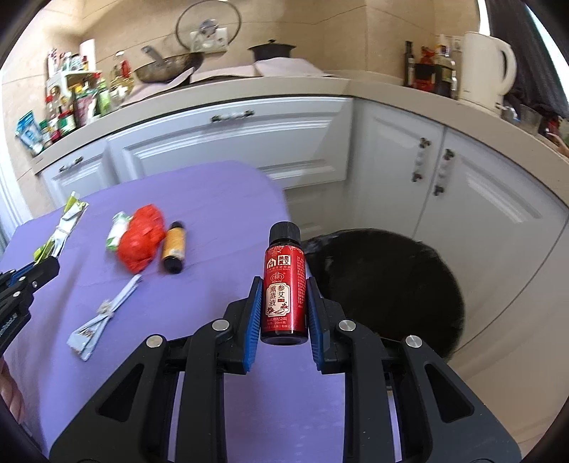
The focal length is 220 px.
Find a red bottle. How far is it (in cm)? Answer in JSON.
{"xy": [283, 315], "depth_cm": 9.6}
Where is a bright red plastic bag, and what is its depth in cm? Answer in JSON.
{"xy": [139, 243], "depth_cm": 19.1}
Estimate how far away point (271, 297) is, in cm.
10.2
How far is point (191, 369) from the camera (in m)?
0.053
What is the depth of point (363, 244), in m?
0.369
